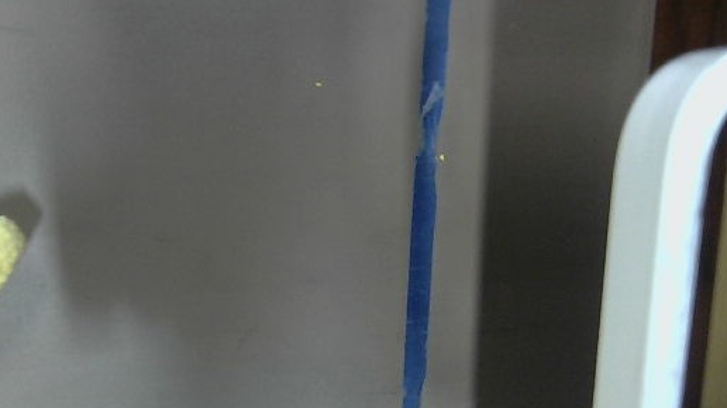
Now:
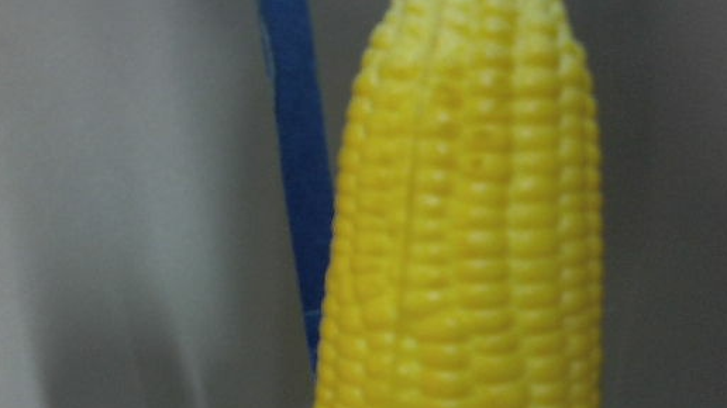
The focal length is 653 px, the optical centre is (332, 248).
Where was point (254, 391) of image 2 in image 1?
out of view
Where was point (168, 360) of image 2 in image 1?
out of view
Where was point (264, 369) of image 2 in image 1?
out of view
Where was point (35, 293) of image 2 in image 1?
out of view
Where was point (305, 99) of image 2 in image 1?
out of view
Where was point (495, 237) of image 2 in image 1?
out of view
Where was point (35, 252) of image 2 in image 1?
out of view
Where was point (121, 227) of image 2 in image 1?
out of view
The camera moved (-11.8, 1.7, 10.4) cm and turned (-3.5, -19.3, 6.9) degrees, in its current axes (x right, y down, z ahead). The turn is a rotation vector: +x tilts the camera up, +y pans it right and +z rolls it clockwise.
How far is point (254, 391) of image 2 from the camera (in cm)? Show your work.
Match in image 1: out of view, so can't triangulate
Depth ≈ 14.7 cm
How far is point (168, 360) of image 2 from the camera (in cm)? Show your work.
Match in image 1: out of view, so can't triangulate
Depth ≈ 14.6 cm
